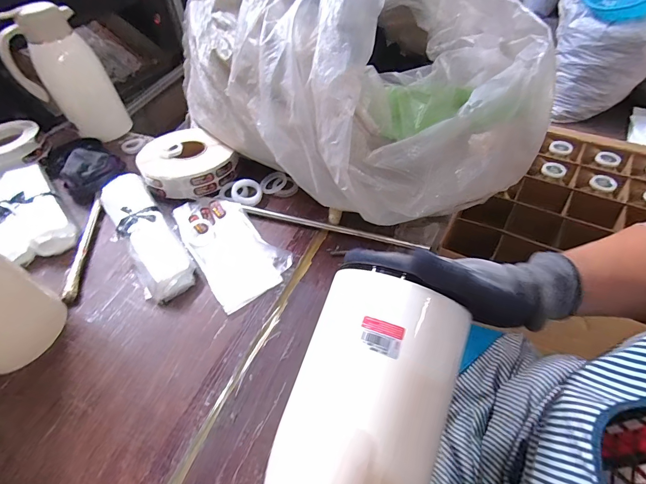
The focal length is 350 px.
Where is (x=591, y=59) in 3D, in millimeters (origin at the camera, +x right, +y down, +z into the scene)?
(1627, -1108, 2111)

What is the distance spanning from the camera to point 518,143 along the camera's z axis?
1.826 feet

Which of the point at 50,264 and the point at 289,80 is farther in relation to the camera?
the point at 50,264

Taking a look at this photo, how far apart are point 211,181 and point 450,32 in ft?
1.725

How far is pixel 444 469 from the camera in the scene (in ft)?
1.442

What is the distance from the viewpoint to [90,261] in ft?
2.073

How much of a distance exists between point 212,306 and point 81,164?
0.470 metres

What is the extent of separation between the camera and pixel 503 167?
0.547 meters

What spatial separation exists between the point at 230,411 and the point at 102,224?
18.55 inches

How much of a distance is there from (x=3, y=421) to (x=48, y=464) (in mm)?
100

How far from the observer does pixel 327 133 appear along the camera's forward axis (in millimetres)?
462

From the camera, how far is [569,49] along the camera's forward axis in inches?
86.10

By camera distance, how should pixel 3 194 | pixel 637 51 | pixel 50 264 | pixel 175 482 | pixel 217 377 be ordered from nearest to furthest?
1. pixel 175 482
2. pixel 217 377
3. pixel 50 264
4. pixel 3 194
5. pixel 637 51

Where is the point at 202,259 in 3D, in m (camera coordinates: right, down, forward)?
(-0.208, 0.031, 0.601)

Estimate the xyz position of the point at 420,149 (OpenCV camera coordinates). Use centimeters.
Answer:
(13.5, -12.7, 47.9)

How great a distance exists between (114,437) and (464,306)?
17.68 inches

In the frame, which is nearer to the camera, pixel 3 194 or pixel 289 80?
pixel 289 80

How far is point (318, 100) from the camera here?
17.99 inches

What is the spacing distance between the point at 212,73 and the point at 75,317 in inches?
17.92

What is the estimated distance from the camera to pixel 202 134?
0.779 metres

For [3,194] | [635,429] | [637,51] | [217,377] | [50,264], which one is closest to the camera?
[635,429]

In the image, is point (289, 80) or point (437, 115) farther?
point (437, 115)

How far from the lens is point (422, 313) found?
287mm
